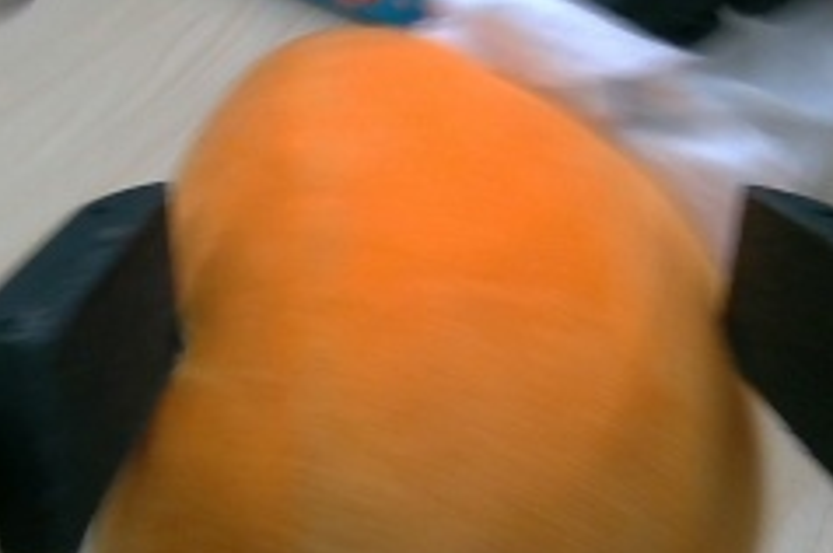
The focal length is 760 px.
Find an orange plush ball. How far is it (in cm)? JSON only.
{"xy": [453, 421], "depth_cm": 7.9}
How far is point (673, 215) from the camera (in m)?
0.108
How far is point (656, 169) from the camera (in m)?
0.132
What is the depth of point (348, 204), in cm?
9.0
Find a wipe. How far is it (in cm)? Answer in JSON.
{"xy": [733, 110], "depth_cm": 13.0}
